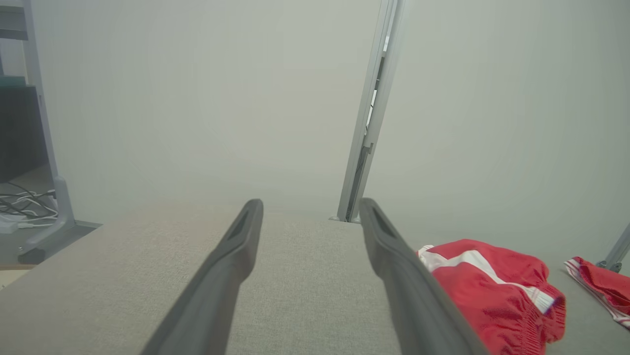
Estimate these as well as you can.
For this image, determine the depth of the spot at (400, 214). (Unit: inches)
Maybe 32.4 in.

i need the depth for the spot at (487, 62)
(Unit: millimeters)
The depth is 651 mm.

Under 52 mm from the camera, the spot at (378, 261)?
no

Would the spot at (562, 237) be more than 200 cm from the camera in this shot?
no

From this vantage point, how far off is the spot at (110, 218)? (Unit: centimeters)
84.5 cm.

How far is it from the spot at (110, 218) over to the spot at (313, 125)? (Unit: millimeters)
Around 796 mm.

